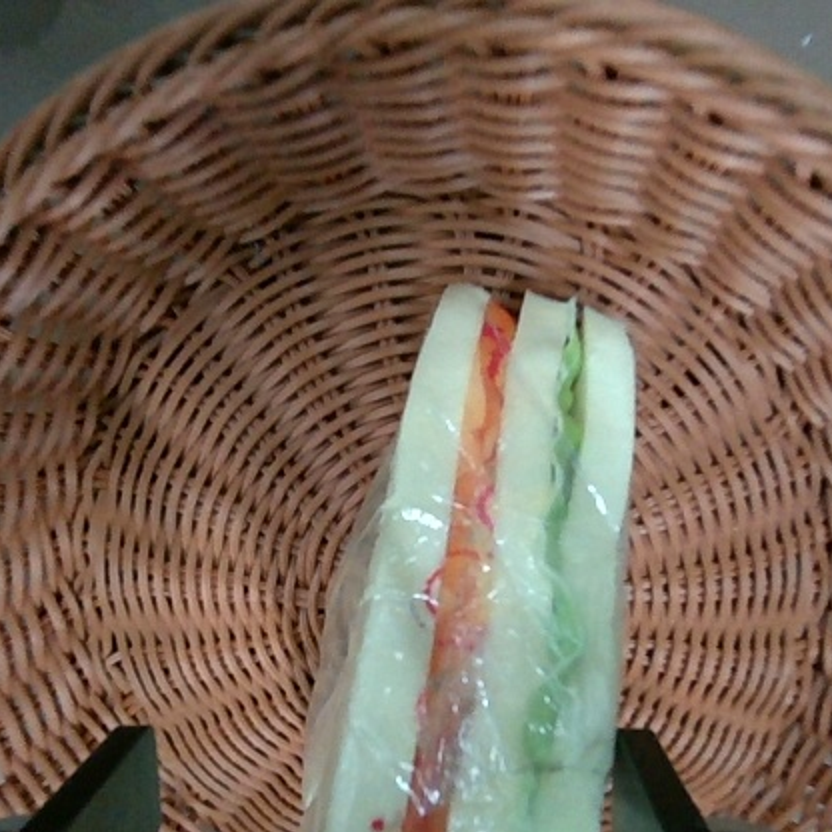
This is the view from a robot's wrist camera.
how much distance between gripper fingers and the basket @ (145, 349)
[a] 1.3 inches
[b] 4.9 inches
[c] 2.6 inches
b
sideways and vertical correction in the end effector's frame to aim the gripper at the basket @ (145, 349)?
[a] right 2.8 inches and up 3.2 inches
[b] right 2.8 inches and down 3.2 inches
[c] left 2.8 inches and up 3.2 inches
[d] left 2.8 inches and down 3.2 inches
c
